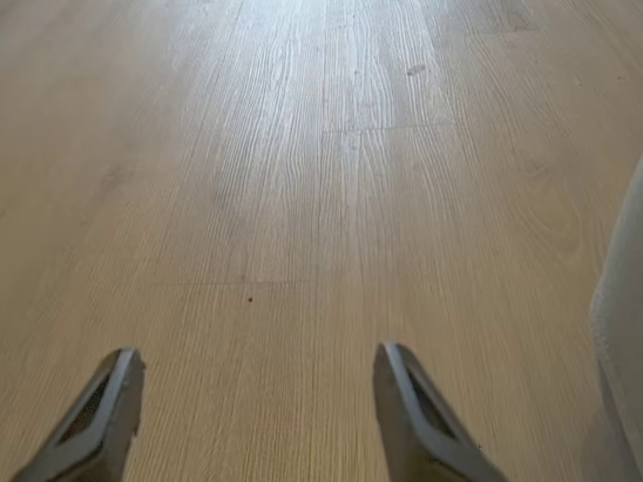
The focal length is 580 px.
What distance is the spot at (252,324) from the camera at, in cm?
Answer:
57.0 cm
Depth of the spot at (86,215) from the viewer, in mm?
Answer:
732 mm
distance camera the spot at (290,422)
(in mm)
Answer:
483 mm
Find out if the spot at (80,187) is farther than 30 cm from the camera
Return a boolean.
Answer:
true
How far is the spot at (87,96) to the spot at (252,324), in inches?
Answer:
25.7 in
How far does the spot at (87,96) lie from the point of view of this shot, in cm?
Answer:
100.5 cm
